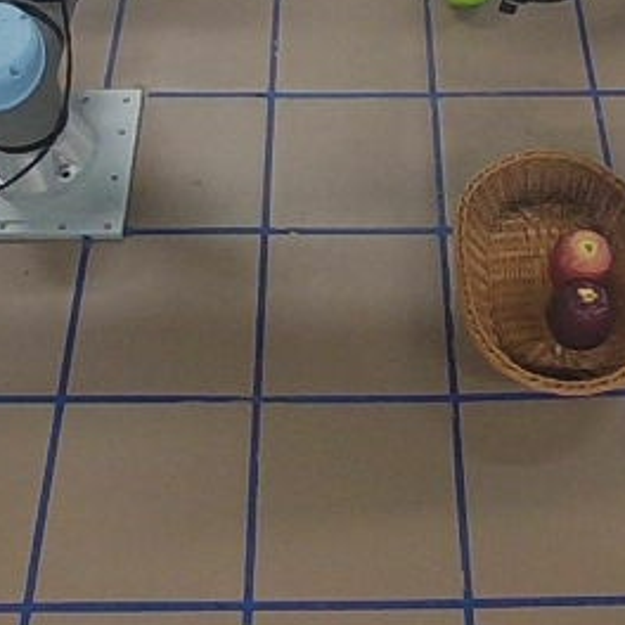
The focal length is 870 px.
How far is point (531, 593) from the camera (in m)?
0.949
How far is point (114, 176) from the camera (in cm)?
121.3
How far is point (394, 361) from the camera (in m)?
1.085
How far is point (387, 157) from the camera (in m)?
1.239
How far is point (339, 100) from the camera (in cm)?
129.2
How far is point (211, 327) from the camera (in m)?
1.112
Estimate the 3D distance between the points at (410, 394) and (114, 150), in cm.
54.4
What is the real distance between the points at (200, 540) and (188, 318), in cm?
28.1
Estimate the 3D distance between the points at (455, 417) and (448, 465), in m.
0.059
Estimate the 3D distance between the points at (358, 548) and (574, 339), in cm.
34.9
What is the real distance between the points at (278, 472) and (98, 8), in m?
0.814
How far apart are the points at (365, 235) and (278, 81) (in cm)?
30.0
